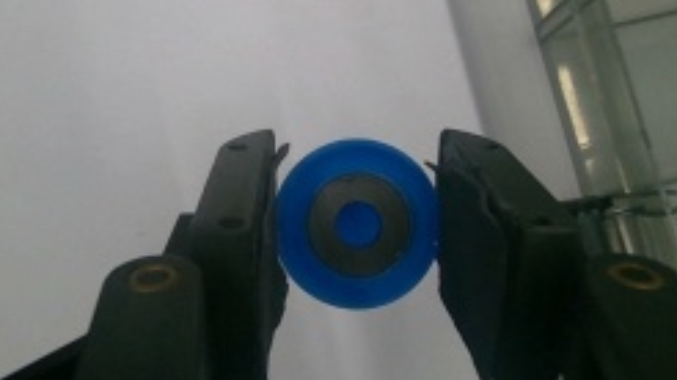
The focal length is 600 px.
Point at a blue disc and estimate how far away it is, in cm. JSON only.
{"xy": [356, 196], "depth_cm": 9.2}
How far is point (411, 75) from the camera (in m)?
0.169
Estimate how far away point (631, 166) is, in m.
0.127
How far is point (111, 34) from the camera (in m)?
0.172
